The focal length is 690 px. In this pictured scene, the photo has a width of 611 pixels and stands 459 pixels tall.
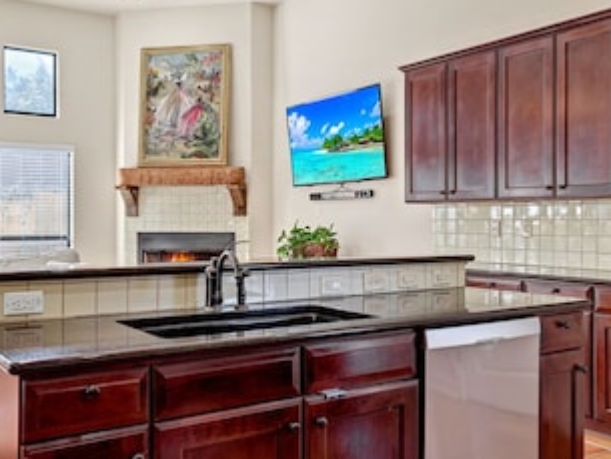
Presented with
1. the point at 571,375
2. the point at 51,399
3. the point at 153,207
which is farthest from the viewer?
the point at 153,207

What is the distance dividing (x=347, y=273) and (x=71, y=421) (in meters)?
1.51

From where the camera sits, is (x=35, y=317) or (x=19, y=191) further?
(x=19, y=191)

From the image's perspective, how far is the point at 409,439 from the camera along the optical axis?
2.35 m

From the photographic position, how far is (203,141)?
25.9 feet

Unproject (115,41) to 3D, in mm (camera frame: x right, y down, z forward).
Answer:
(-2332, -2309, 8322)

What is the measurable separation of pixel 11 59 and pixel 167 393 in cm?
700

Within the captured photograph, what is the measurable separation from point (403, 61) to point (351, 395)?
4431mm

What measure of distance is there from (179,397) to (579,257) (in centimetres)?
355

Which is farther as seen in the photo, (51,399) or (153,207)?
(153,207)

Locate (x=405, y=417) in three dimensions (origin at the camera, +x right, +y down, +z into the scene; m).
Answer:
(0.34, 0.63, 2.34)

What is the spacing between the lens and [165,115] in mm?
7970

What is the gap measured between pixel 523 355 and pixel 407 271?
28.5 inches

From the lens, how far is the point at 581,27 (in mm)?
4305

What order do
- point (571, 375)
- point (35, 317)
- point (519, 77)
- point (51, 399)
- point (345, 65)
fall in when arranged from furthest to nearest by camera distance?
point (345, 65)
point (519, 77)
point (571, 375)
point (35, 317)
point (51, 399)

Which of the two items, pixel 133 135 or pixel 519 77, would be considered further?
pixel 133 135

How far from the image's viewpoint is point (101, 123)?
27.1 feet

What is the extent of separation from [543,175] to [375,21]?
263cm

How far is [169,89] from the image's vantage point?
7950 mm

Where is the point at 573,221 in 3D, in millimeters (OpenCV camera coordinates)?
(1816, -58, 4692)

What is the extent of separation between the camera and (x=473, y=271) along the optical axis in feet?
15.7

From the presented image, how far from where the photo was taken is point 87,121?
8.19 meters

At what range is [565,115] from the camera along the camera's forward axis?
14.4 feet
